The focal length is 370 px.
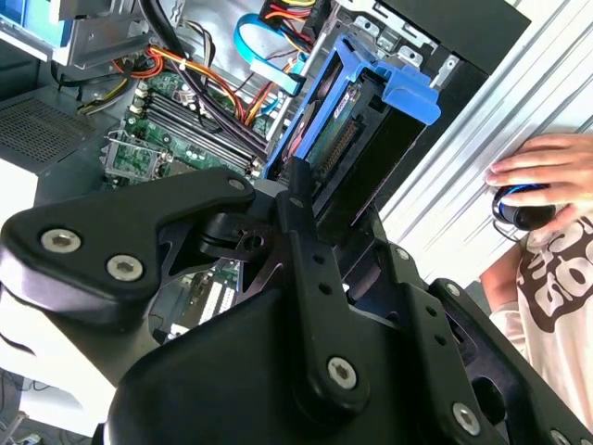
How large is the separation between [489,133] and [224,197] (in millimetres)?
420

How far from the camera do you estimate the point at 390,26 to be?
0.23 meters

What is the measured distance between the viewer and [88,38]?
0.27 meters

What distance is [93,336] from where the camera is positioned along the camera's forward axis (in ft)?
0.22

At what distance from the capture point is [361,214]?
0.469 feet

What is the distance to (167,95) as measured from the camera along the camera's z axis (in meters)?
0.41

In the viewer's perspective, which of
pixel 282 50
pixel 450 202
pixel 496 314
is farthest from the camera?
pixel 496 314

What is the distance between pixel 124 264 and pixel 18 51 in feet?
1.40

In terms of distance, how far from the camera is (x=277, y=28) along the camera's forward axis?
251 mm

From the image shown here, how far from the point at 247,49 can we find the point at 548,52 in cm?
33.6

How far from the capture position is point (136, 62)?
37.3 cm

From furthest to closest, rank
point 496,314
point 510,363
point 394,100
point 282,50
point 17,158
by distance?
point 496,314 > point 282,50 > point 17,158 > point 394,100 > point 510,363

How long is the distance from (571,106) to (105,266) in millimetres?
501

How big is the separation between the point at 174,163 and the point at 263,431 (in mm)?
431

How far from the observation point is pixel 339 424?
6.3 centimetres

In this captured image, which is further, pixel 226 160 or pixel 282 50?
pixel 226 160

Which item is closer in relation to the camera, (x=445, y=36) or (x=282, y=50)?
(x=445, y=36)

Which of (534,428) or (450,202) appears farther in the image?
(450,202)

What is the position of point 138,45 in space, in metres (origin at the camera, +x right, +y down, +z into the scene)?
(-0.149, -0.166, 0.345)

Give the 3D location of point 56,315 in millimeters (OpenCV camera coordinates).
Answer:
(-43, 17, 66)

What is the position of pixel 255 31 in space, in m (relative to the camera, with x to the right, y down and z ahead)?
(-0.042, -0.198, 0.383)

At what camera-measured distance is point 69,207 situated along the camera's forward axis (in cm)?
7.4

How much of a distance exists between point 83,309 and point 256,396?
1.34 inches
